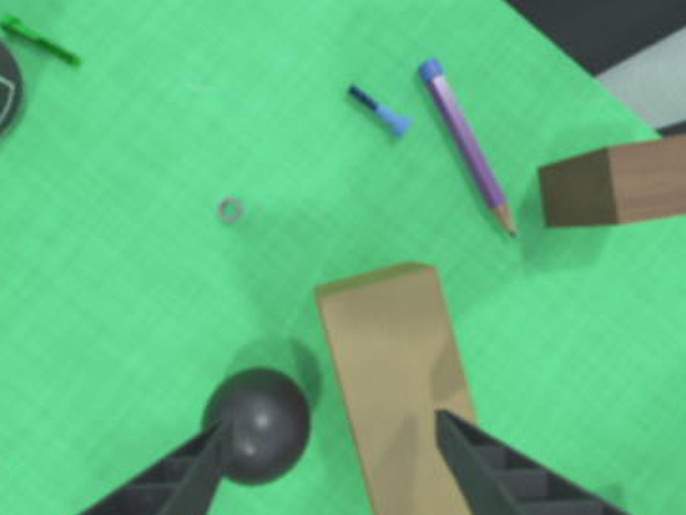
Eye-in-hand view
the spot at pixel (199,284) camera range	18.4cm
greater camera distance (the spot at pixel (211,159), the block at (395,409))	the spot at pixel (211,159)
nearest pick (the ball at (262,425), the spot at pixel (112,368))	the ball at (262,425)
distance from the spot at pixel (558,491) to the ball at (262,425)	9.2cm
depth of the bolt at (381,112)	18.1cm
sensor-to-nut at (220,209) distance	17.9cm
